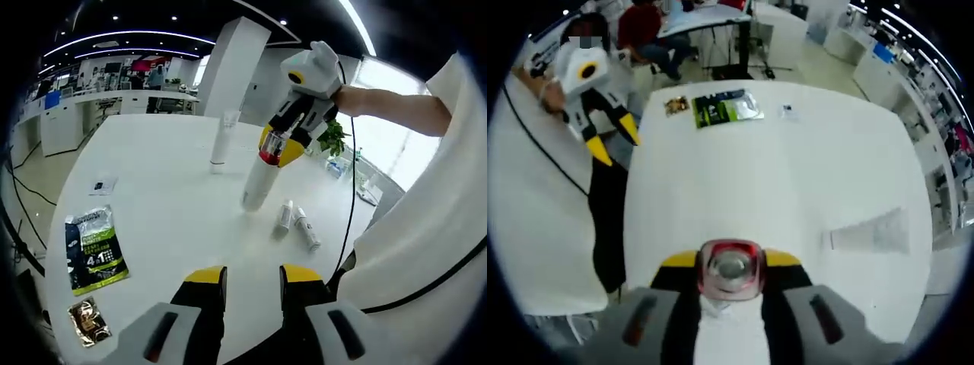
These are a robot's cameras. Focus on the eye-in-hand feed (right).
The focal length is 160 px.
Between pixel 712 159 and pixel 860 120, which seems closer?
pixel 712 159

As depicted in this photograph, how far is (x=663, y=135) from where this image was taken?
33.2cm

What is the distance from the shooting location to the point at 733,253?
8.6 cm

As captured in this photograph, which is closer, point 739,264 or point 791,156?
point 739,264

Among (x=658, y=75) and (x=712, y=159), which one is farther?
(x=658, y=75)

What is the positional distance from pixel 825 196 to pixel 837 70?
2809 millimetres

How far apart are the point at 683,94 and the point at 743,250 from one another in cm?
42.7

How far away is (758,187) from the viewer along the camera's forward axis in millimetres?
294

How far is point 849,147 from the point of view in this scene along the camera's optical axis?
332mm

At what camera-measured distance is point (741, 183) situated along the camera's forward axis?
29.6 centimetres

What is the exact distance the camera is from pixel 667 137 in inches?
12.99

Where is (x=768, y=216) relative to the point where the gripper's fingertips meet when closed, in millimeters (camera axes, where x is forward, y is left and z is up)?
(148, -56, -9)

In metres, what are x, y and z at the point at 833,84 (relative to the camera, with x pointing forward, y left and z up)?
(1.517, -1.370, 1.292)

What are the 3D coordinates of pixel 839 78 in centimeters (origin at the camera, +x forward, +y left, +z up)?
(159.7, -160.5, 152.9)

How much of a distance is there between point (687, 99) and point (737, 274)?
1.368 ft

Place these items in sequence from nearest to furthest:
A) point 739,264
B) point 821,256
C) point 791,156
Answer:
point 739,264 → point 821,256 → point 791,156

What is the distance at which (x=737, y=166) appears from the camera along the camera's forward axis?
0.308m

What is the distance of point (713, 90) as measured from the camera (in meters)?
0.383

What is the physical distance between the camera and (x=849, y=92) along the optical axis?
4.889 ft

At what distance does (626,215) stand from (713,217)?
0.604ft

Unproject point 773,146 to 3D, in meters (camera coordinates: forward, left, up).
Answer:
(0.325, -0.090, 0.073)

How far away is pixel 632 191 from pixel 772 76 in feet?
5.807

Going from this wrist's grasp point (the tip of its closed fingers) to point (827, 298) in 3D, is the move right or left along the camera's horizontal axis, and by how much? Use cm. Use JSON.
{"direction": "right", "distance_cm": 2.9}

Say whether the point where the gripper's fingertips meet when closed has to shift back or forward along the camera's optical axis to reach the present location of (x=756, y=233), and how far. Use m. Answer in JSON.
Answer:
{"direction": "forward", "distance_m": 0.138}

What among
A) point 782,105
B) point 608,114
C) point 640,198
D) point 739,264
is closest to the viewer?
point 739,264

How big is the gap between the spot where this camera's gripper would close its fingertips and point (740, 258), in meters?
0.046

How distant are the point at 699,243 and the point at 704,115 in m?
0.280
